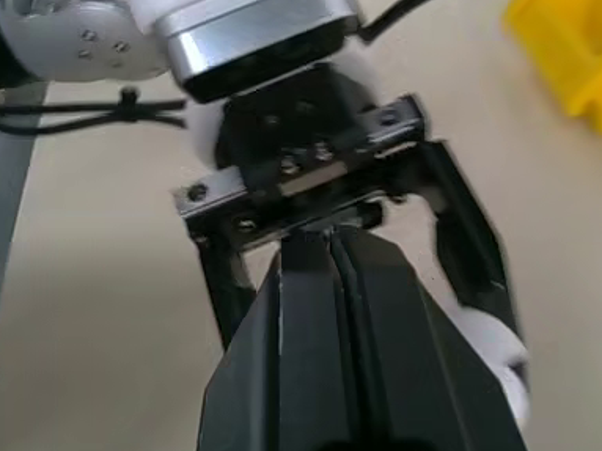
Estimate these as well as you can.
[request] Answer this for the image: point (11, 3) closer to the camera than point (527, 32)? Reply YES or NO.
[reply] YES.
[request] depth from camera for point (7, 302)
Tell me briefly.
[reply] Somewhere near 297 mm.
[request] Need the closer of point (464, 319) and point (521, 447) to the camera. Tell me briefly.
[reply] It looks like point (521, 447) is nearer.
